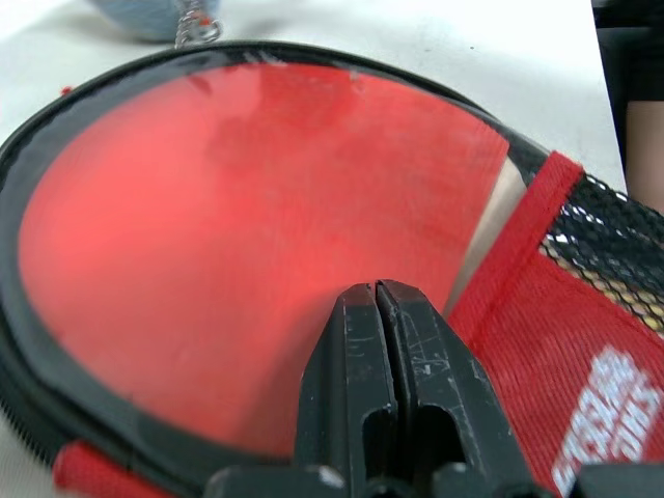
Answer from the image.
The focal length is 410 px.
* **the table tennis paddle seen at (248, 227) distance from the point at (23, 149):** 8.0 cm
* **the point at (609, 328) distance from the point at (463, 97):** 11.2 cm
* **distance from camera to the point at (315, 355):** 7.4 cm
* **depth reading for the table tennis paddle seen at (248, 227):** 11.9 cm
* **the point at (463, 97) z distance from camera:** 17.4 cm
